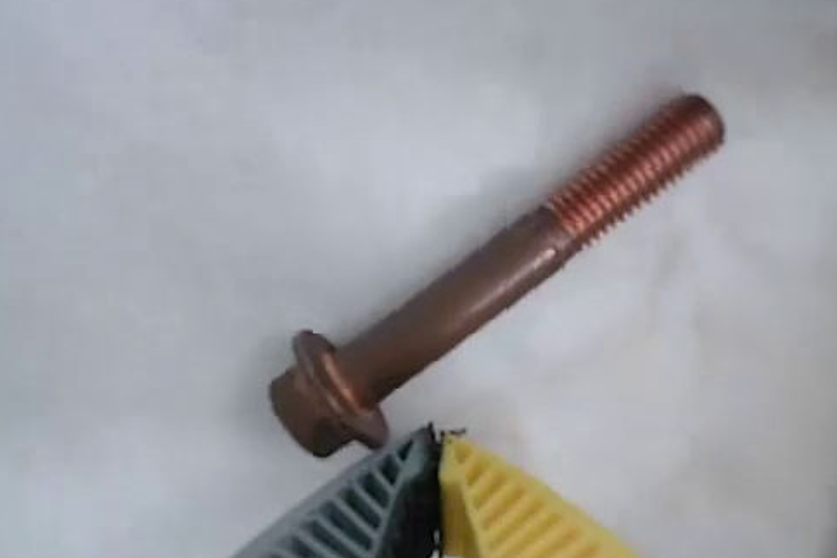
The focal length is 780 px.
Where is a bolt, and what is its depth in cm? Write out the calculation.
Position in the image: (497, 273)
Edge pixels: (289, 431), (667, 102)
Size in pixels = √((667 - 289)² + (431 - 102)²) = 501 px
True size ≈ 7.8 cm
Distance from the camera = focal length × true size / size in pixels = 780 × 7.8 / 501 = 12.1 cm
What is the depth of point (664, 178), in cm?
12.0
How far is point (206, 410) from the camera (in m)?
0.13
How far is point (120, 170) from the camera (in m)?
0.12
